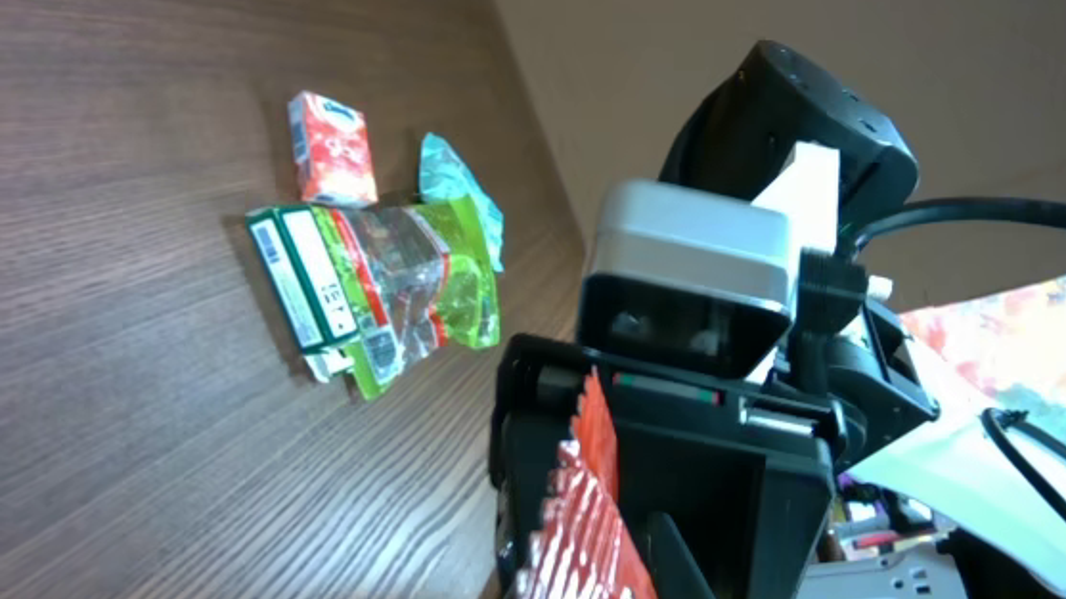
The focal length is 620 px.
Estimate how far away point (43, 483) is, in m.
0.261
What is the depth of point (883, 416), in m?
0.251
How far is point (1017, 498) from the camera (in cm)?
29.0
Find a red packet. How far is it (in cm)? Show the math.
Position in the image: (326, 123)
Edge pixels: (322, 97), (340, 206)
Size in the image = sqrt((340 - 322)**2 + (206 - 97)**2) = 110 px
True size ~ 7.8 cm
Distance from the camera = focal length * true size / size in the image = 620 * 7.8 / 110 = 44.0 cm
